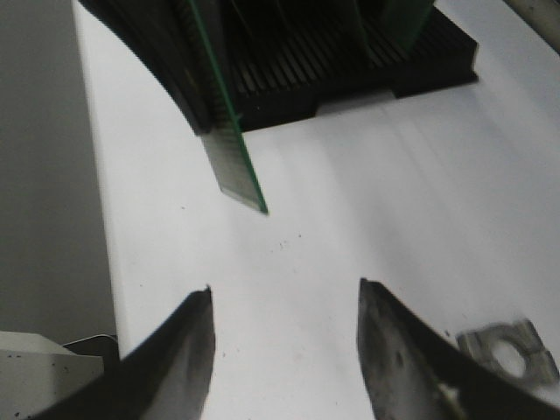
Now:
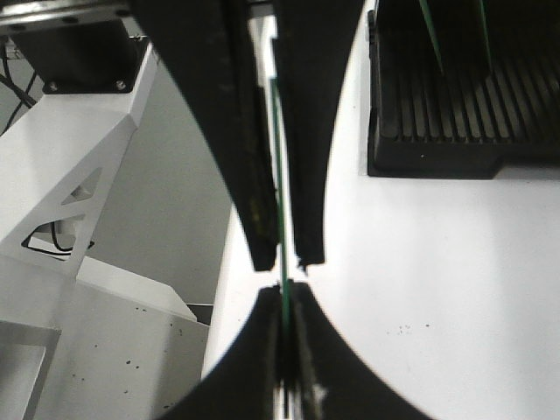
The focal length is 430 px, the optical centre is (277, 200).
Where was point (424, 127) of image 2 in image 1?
[253, 83]
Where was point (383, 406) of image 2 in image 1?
on the gripper
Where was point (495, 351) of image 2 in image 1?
[351, 237]
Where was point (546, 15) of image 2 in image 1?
out of view
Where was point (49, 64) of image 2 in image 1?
out of view
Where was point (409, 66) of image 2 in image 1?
[225, 38]
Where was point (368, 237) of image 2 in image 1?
hidden
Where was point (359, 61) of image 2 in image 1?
hidden
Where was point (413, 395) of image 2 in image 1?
[304, 289]
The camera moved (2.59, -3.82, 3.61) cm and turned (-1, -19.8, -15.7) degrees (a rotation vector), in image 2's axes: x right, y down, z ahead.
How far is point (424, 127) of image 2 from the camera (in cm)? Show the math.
Match in image 1: (253, 83)
Lens distortion: small
Without the rotation = (253, 83) rotated by (1, 19.8, 15.7) degrees = (440, 87)
Shift in y = 87 - 127 = -40 px
Pixels from centre = 87 - 200 = -113 px
Depth = (focal length * move down - pixels from centre * move ahead) / shift = (430 * (-3.82) - (-113) * 3.61) / (-40) = (-1642.6 - (-407.93)) / (-40) = -1234.67 / (-40) = 30.9 cm
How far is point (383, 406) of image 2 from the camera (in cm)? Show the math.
Match in image 1: it moves with the camera, so can't triangulate
Depth by eye: about 6.3 cm
